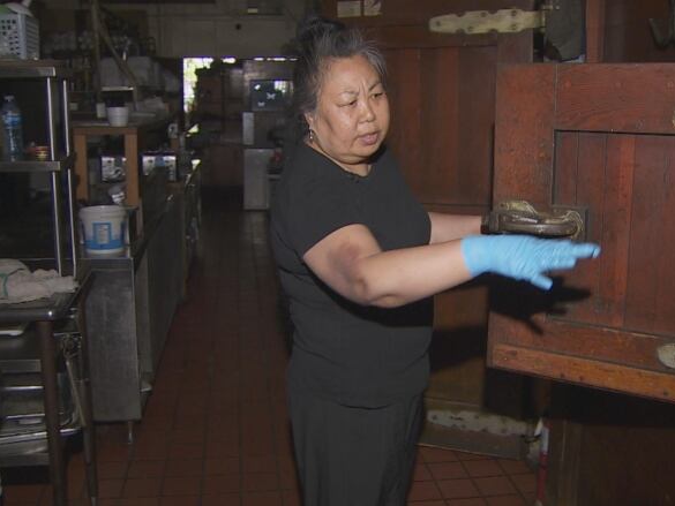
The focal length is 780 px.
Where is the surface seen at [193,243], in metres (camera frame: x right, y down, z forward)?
(-1.27, -0.08, 6.88)

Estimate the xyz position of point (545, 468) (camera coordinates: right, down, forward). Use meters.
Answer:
(0.79, 0.82, 2.99)

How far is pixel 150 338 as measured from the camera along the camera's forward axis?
12.8 feet

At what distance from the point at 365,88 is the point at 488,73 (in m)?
1.47

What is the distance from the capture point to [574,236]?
1647 millimetres

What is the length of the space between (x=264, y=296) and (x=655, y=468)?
13.7ft

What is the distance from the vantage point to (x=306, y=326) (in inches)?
76.7

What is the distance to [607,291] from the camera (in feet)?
5.52

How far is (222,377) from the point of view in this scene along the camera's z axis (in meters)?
4.44

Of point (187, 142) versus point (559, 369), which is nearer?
point (559, 369)

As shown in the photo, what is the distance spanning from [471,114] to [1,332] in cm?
206

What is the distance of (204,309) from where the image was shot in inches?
227

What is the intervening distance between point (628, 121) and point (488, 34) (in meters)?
1.61

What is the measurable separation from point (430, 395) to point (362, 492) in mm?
1602

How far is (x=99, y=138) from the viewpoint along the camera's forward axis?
5474 mm

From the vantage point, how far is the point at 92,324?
342 centimetres

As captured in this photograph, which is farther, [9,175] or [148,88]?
[148,88]

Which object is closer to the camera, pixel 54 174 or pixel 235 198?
pixel 54 174

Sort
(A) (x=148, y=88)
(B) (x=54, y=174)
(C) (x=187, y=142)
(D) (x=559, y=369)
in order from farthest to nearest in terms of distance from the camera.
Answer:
(C) (x=187, y=142) > (A) (x=148, y=88) > (B) (x=54, y=174) > (D) (x=559, y=369)

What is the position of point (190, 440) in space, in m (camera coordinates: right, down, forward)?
(-0.68, 0.87, 3.64)

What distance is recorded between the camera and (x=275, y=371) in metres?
4.52

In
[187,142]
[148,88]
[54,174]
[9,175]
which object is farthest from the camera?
[187,142]

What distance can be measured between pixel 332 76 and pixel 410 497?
6.29ft
